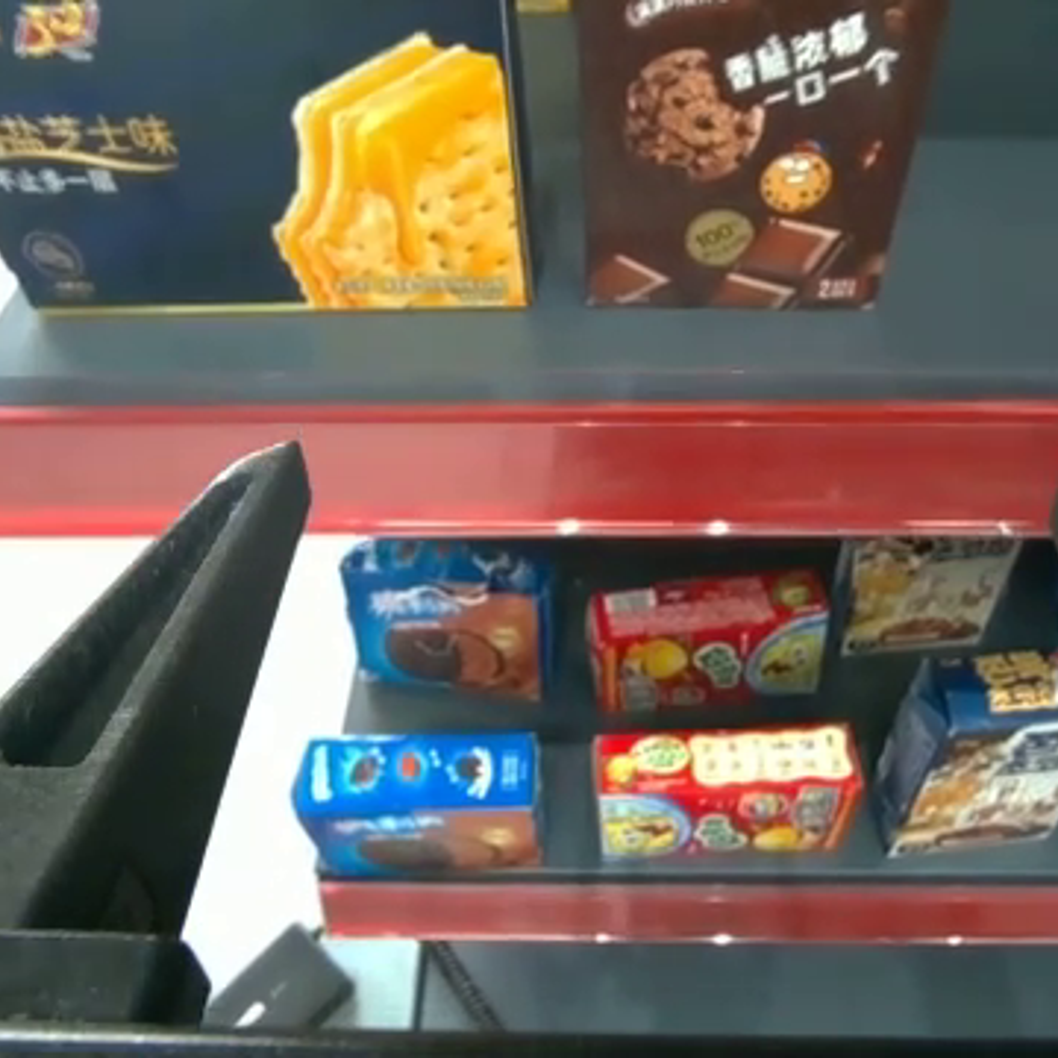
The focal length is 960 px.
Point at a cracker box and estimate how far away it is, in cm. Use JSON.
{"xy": [703, 792], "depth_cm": 55.8}
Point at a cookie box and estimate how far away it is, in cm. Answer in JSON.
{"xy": [415, 803], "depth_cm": 55.0}
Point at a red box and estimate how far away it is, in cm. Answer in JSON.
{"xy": [709, 642], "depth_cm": 63.0}
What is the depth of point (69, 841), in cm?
7.2
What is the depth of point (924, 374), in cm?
28.8
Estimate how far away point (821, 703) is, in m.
0.67
